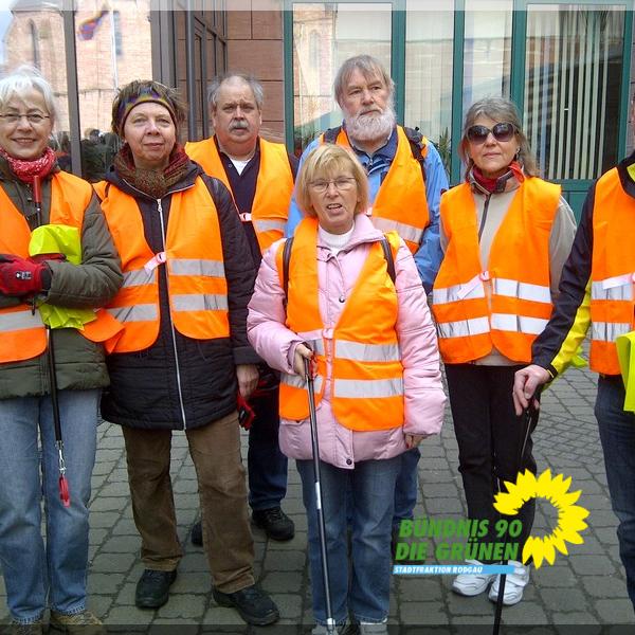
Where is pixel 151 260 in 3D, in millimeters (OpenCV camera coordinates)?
(-668, -228, 3109)

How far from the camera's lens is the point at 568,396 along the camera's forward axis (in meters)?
6.72

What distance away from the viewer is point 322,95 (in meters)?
10.5

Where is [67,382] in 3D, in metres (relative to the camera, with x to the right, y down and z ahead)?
(-0.94, 0.25, 2.90)

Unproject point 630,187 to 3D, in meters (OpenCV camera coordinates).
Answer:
(1.06, -0.44, 2.61)

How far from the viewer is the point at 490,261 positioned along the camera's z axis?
3.18 metres

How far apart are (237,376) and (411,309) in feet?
2.84

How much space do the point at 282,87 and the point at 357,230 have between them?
767 cm

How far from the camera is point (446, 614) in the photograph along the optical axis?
337cm

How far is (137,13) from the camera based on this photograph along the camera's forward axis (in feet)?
25.6

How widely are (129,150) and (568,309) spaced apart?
1868 mm

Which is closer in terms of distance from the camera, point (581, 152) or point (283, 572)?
point (283, 572)

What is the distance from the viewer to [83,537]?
10.1ft

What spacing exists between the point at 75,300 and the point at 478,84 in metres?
8.86

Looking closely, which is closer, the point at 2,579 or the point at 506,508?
the point at 506,508

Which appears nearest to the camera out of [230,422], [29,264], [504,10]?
[29,264]

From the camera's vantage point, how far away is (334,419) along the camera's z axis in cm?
285

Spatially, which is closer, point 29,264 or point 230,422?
point 29,264

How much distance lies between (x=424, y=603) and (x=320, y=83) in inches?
329

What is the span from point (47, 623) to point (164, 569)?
55 centimetres

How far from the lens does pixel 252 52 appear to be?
32.9 ft

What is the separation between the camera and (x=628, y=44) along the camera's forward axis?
34.4 ft

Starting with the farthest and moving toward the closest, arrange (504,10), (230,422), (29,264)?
(504,10)
(230,422)
(29,264)
